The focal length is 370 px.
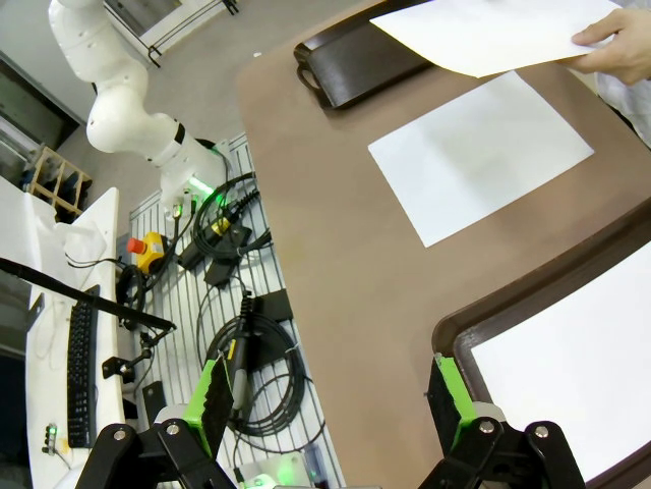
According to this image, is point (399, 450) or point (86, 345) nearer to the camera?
point (399, 450)

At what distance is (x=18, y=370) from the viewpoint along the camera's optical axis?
981 mm

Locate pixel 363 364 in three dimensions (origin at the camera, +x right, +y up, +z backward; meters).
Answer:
(0.046, -0.140, -0.453)

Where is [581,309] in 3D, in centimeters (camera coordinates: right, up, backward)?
(29.8, -6.5, -35.7)

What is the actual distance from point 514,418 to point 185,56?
13.255 feet

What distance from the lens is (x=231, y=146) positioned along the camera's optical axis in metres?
0.977

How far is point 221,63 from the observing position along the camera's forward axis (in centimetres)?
279.2

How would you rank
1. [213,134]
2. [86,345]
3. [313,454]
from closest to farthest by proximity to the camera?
[313,454], [86,345], [213,134]

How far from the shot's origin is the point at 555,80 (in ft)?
1.600

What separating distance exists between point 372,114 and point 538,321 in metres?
0.436

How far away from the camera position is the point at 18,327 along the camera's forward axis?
112.7 centimetres

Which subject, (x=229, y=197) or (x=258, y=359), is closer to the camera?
(x=258, y=359)

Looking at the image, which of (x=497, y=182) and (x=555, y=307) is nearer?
(x=555, y=307)

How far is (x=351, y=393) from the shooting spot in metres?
0.444

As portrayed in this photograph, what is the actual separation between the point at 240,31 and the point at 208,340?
3.229m

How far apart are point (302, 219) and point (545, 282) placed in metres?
0.372

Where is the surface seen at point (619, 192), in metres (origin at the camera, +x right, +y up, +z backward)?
(0.399, 0.084, -0.384)

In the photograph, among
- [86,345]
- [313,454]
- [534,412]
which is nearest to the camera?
[534,412]

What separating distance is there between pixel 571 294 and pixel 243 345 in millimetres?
546

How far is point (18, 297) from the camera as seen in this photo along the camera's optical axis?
48.17 inches

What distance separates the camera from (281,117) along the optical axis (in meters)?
0.718

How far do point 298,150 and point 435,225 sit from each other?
303 millimetres

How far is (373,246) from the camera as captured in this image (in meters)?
0.515
